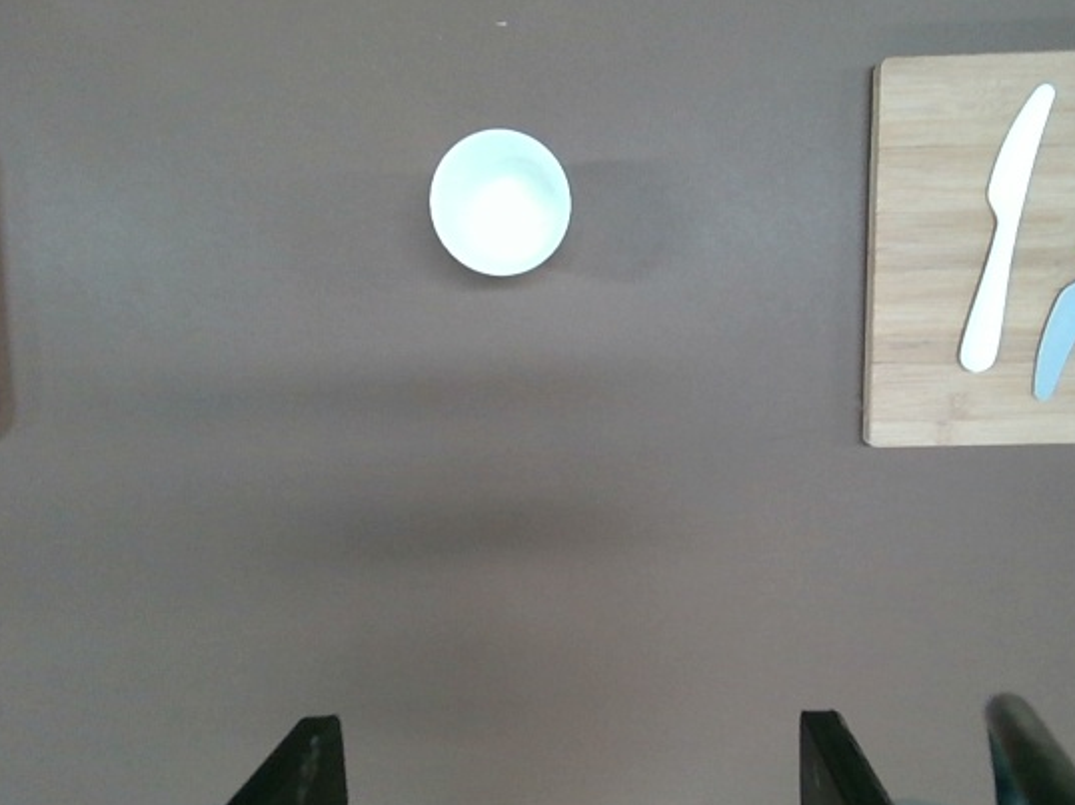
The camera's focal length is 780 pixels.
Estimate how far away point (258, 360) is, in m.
0.514
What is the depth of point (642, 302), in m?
0.500
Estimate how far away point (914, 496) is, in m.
0.519
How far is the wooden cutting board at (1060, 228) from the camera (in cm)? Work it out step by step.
Real span ≈ 23.6 cm
Opposite edges: (1060, 52), (1060, 442)
Span in pixels = 442 − 52 = 390 px
Distance from the camera = focal length × real span / span in pixels = 780 × 23.6 / 390 = 47.2 cm
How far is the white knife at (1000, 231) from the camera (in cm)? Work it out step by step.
Real span ≈ 16.6 cm
Opposite edges: (970, 370), (1031, 95)
Span in pixels = √((1031 − 970)² + (370 − 95)²) = 282 px
Distance from the camera = focal length × real span / span in pixels = 780 × 16.6 / 282 = 45.9 cm
